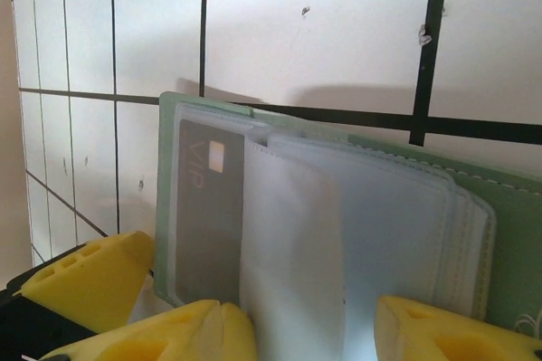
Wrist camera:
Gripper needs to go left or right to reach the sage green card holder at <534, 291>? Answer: right
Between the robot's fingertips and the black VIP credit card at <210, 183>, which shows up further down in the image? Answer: the robot's fingertips
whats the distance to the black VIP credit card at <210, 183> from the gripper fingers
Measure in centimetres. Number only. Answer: 7
